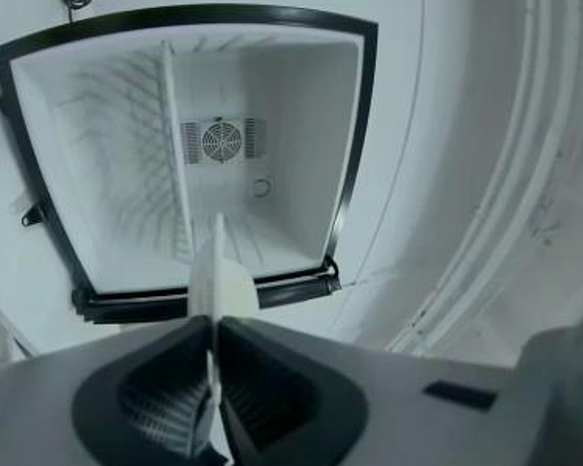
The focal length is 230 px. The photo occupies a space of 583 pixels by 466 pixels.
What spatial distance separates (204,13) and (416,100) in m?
1.291

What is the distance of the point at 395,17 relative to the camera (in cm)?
81.4

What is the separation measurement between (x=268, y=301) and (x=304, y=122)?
32.0cm

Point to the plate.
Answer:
(222, 268)

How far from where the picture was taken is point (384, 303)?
7.780 ft

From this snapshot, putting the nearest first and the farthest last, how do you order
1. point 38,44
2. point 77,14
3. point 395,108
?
point 38,44 → point 77,14 → point 395,108

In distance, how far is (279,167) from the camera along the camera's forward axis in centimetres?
51.8

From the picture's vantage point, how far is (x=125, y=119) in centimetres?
32.8

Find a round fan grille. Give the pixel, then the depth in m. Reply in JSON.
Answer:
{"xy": [222, 139], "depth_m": 0.429}

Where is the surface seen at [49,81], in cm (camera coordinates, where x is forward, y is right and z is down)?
(15.1, -28.8, -18.8)

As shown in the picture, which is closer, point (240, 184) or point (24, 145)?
point (24, 145)

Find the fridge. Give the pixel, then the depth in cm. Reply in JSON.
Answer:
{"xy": [123, 148], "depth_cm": 35.8}

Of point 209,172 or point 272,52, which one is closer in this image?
point 272,52

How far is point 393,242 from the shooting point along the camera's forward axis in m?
1.758

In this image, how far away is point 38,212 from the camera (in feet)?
0.610

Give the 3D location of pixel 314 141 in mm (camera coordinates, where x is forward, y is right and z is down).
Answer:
(387, 43, -152)

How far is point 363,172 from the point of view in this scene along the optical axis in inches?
49.56

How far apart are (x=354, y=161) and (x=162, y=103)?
1.138ft

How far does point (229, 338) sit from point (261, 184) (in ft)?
1.555

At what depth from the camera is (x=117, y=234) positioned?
394mm
